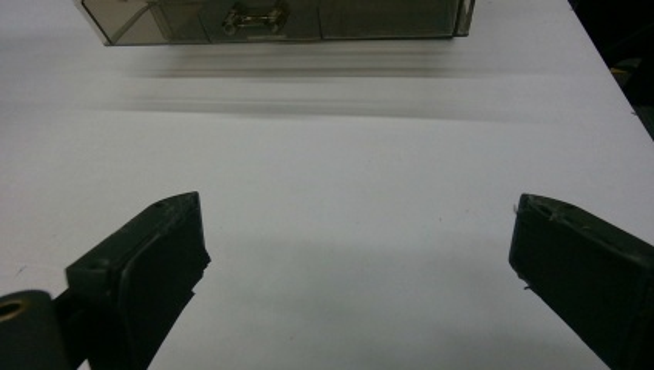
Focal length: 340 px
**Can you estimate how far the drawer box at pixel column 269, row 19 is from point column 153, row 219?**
0.146 m

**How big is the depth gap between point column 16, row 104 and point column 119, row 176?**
0.077 m

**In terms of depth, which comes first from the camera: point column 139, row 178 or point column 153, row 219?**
Point column 153, row 219

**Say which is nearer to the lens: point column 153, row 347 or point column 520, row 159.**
Point column 153, row 347

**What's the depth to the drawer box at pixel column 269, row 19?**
0.181 m

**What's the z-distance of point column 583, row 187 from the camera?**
0.145 m

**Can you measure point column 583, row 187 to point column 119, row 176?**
0.233 m

